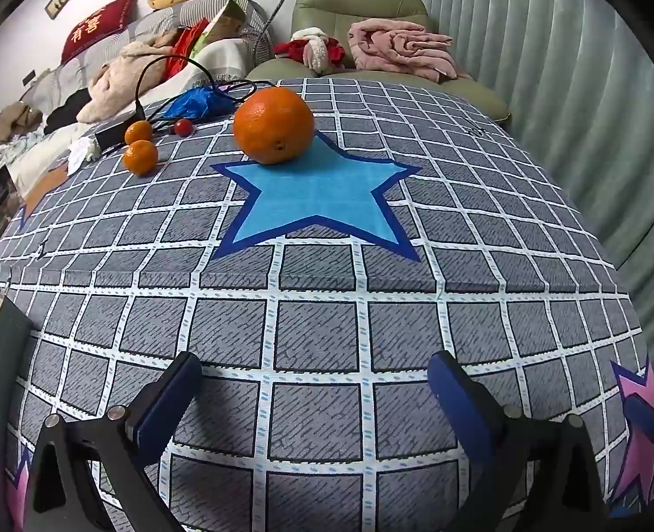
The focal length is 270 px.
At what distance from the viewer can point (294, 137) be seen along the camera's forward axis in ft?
0.569

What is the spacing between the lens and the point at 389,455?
0.084m

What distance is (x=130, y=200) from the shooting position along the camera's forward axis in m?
0.178

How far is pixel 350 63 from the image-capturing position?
96.2 centimetres

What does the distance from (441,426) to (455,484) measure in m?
0.029

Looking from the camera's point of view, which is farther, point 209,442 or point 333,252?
point 333,252

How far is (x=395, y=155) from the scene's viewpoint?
0.721ft

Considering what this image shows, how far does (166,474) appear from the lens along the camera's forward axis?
0.230 ft

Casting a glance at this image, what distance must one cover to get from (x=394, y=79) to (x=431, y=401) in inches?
40.56

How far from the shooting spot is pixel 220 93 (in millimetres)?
273

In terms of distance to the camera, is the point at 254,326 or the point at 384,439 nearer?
the point at 384,439

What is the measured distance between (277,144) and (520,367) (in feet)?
0.662

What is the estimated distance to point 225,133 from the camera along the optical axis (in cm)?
24.5

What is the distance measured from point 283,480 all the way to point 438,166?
0.247 meters

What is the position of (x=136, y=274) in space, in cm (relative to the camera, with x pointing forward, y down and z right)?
(13.2, 0.4, -11.3)

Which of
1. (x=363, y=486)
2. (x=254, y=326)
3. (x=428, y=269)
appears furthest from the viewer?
(x=428, y=269)

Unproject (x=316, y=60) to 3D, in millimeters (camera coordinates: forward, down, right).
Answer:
(739, -716, -25)

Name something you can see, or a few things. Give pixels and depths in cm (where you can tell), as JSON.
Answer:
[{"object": "cluttered sofa", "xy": [100, 67]}, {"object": "curtain", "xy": [583, 110]}, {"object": "pink blanket", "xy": [402, 49]}, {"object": "large orange", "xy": [273, 125], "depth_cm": 16.3}, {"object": "small red fruit", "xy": [183, 126], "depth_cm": 24.5}, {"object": "blue bag", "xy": [198, 101], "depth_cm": 25.5}]
